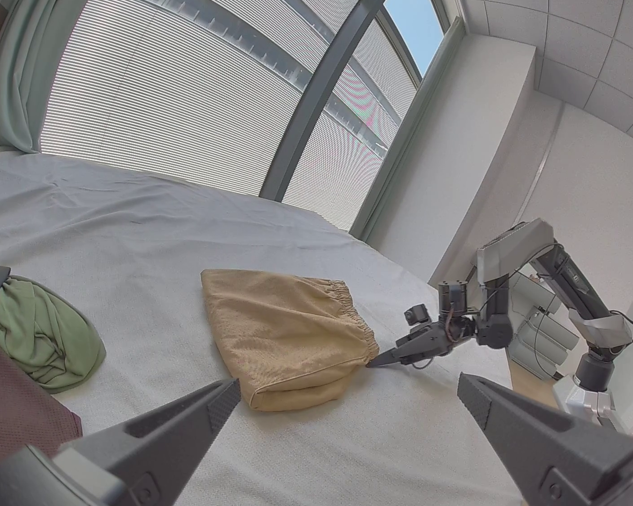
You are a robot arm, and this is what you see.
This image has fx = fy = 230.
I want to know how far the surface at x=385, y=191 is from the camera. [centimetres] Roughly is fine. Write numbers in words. Two hundred twelve centimetres.
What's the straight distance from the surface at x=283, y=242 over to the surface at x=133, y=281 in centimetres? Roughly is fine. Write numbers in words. Fifty centimetres.
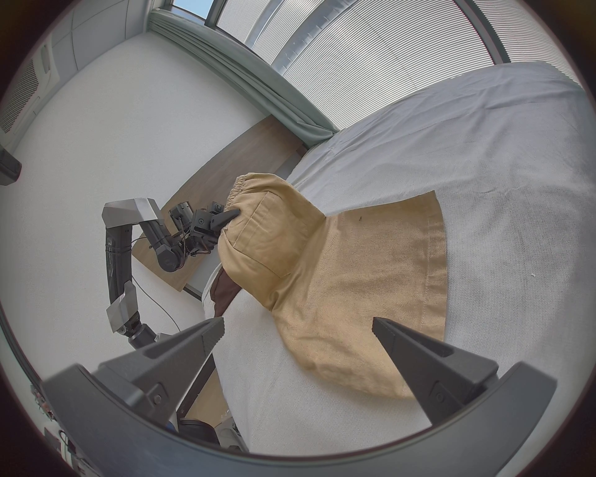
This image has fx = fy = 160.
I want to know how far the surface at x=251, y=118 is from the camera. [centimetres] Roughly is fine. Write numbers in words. One hundred thirteen centimetres.
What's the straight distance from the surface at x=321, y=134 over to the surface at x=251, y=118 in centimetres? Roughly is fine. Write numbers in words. Sixty centimetres.
